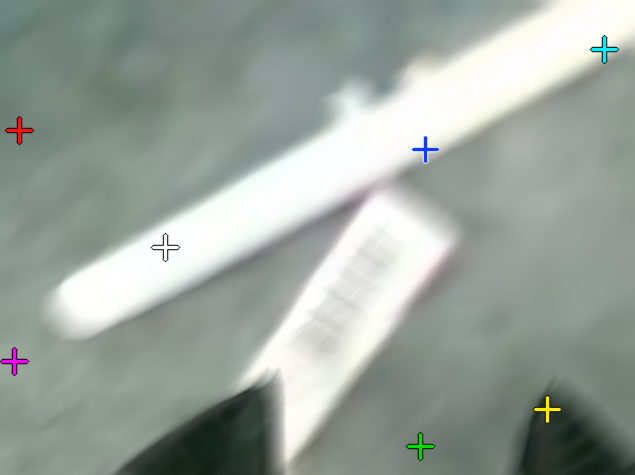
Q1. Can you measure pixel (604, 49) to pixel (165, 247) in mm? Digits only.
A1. 86

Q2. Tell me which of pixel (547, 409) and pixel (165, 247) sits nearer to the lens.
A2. pixel (547, 409)

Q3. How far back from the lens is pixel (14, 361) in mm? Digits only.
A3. 157

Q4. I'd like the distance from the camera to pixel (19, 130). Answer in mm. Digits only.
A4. 148

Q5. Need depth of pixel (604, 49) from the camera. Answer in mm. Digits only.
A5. 140

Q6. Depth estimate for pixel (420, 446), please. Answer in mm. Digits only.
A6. 160

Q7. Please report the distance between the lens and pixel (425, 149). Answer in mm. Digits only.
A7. 140

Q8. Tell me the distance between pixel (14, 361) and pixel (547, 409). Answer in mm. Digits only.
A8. 103

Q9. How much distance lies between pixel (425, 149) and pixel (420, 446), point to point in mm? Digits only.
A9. 63

